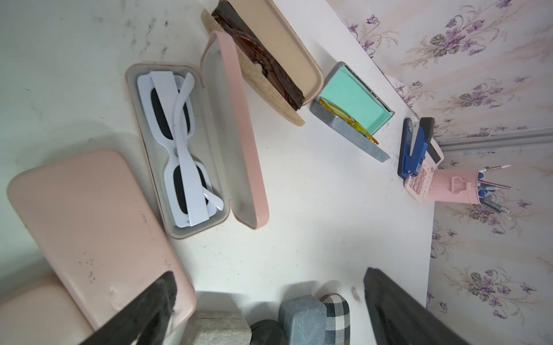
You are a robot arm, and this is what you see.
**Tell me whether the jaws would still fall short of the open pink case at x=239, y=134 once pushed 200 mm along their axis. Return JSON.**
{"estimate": false}

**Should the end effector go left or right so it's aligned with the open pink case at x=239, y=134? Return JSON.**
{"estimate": "left"}

